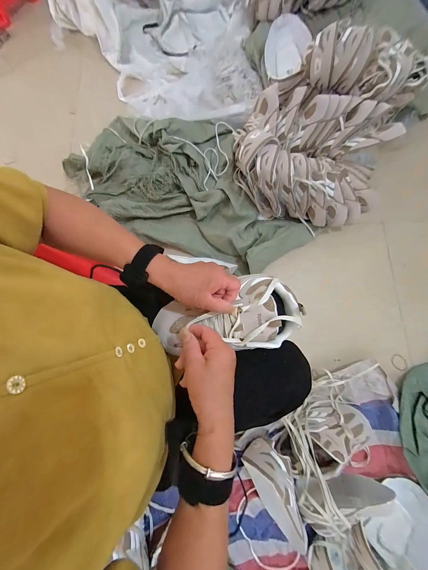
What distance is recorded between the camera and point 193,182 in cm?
84.3

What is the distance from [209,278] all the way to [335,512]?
619mm

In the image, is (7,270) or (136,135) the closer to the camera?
(7,270)

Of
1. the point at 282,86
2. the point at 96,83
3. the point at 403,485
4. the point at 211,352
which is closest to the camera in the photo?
the point at 211,352

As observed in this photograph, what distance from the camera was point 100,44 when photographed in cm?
102.6

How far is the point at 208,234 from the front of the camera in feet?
2.632

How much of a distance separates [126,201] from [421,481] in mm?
1240

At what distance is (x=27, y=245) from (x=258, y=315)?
0.309 meters

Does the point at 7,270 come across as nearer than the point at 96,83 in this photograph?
Yes

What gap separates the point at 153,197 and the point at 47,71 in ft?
2.750

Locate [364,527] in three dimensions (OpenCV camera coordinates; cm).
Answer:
(40.4, 65.3, 61.7)

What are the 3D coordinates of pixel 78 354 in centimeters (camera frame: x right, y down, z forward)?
(-12.6, 6.5, 21.5)

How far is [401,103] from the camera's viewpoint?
0.726 m

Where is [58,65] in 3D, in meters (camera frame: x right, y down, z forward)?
(-0.684, -0.971, 1.014)

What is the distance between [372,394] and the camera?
0.687 meters

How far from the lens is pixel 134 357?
286mm

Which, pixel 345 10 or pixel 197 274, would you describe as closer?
pixel 197 274

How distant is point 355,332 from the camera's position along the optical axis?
29.80 inches

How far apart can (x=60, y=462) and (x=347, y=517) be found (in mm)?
674

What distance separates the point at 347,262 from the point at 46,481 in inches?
35.75

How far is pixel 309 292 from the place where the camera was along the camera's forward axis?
0.836 meters

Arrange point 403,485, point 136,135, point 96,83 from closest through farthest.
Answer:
point 403,485, point 136,135, point 96,83

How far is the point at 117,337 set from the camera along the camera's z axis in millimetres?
276
